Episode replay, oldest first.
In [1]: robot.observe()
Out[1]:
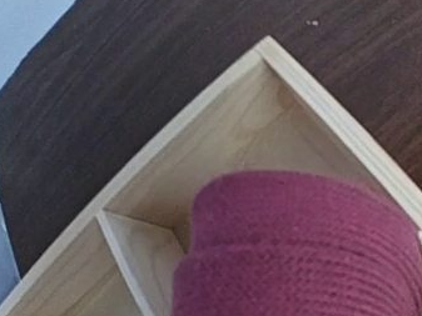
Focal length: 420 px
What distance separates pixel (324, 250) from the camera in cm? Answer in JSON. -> {"answer_cm": 6.9}
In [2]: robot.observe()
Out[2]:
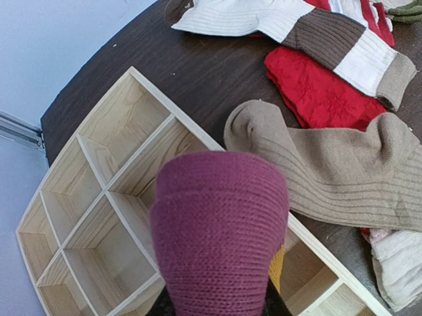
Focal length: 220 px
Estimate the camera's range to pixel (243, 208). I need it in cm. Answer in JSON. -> {"answer_cm": 6.9}
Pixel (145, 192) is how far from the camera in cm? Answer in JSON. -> {"answer_cm": 20.7}
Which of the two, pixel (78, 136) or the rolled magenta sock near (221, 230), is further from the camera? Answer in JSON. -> {"answer": "pixel (78, 136)"}
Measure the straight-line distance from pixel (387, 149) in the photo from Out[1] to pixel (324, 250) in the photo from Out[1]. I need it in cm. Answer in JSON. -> {"answer_cm": 10.6}
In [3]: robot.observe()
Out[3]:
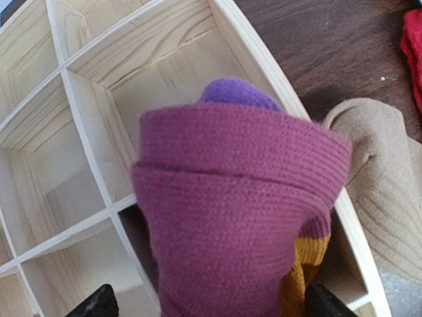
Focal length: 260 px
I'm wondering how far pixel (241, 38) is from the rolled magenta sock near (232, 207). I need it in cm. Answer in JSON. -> {"answer_cm": 7.3}
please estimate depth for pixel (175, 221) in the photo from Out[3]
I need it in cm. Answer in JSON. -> {"answer_cm": 7.2}
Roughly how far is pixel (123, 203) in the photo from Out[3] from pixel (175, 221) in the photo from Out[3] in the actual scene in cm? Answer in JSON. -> {"answer_cm": 5.0}
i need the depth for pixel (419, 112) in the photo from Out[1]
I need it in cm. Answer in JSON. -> {"answer_cm": 15.6}
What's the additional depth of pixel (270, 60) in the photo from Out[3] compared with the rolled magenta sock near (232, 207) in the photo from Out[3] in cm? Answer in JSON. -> {"answer_cm": 3.2}
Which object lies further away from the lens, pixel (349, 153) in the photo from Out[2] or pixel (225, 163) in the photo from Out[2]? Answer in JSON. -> {"answer": "pixel (349, 153) in the photo from Out[2]"}
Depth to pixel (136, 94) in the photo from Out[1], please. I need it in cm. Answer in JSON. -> {"answer_cm": 24.3}
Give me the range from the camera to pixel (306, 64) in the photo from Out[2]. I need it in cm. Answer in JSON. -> {"answer_cm": 18.5}
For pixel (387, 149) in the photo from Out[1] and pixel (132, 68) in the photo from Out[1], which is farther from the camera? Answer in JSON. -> {"answer": "pixel (132, 68) in the photo from Out[1]"}
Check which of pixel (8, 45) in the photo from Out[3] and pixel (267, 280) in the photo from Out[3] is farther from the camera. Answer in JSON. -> {"answer": "pixel (8, 45) in the photo from Out[3]"}
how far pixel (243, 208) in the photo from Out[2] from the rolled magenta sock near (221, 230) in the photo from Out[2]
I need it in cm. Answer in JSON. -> {"answer_cm": 1.0}
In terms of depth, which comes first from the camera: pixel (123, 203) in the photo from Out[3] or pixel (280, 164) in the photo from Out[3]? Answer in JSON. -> {"answer": "pixel (280, 164) in the photo from Out[3]"}
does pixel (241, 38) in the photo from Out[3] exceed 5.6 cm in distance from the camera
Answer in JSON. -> {"answer": true}
